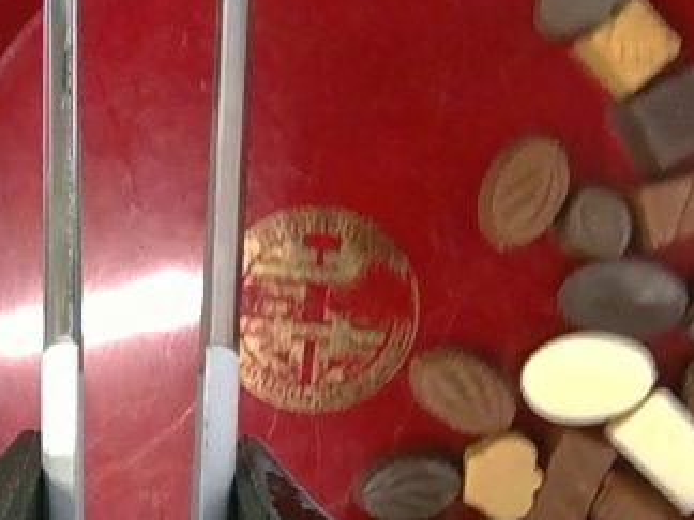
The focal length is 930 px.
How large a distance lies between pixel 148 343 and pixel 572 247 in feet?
0.472

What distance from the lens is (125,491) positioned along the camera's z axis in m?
0.325

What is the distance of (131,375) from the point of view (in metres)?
0.323

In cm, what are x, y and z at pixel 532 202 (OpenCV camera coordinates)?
(5.5, -1.7, 31.1)

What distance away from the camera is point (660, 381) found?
0.328 m

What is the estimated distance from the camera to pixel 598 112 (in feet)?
1.071

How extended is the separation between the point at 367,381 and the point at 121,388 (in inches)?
3.42

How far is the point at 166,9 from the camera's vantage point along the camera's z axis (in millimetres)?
319

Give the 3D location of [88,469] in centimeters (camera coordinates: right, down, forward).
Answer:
(-9.4, 7.6, 32.4)

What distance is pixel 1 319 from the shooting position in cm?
32.0

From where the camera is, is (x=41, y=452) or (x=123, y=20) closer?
(x=41, y=452)

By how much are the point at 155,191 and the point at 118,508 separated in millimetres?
116

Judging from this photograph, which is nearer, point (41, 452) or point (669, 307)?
point (41, 452)

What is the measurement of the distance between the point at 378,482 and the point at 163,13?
175mm

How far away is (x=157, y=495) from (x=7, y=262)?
10.1 cm

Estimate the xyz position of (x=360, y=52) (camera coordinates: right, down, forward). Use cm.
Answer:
(0.3, -6.8, 32.2)

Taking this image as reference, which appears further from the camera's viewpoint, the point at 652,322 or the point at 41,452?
the point at 652,322

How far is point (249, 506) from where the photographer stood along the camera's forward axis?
0.355 feet

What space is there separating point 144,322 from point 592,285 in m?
0.147

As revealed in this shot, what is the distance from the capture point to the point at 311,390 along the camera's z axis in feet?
1.071

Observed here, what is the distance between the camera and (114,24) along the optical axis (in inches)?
12.51
